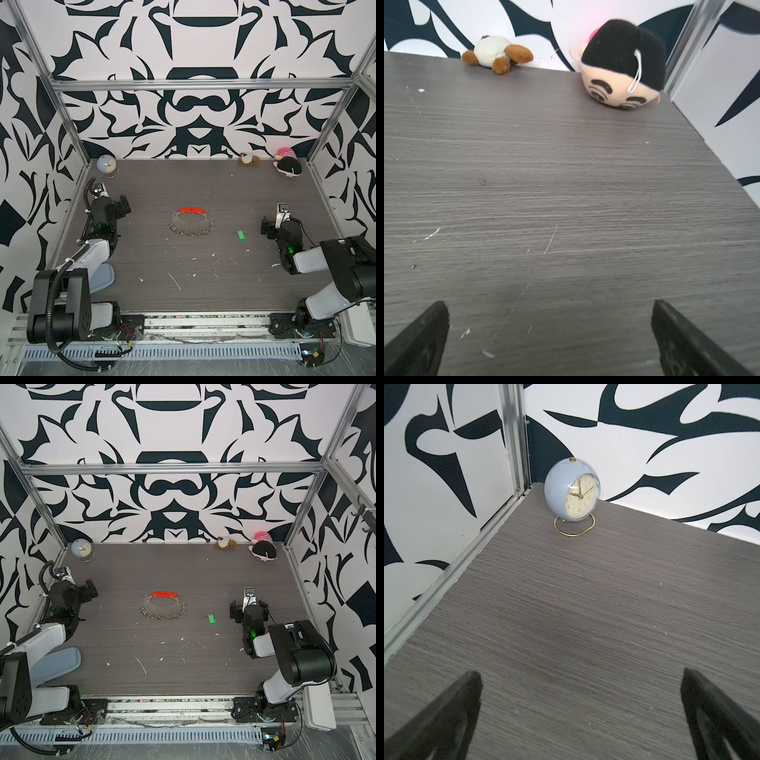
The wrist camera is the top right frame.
Q1. Give the up/down error between the gripper's forward axis and the brown-and-white plush at (497, 53), measured in the wrist camera view.
A) up 11.8 cm
B) down 11.8 cm
A1. A

Q2. teleop check: sideways distance from claw to the brown-and-white plush at (497, 53)?
A) left 8.0 cm
B) right 8.0 cm
A2. A

Q3. how far forward must the claw go to be level with the brown-and-white plush at (497, 53)
A) 15.4 cm
B) 32.0 cm
A3. B

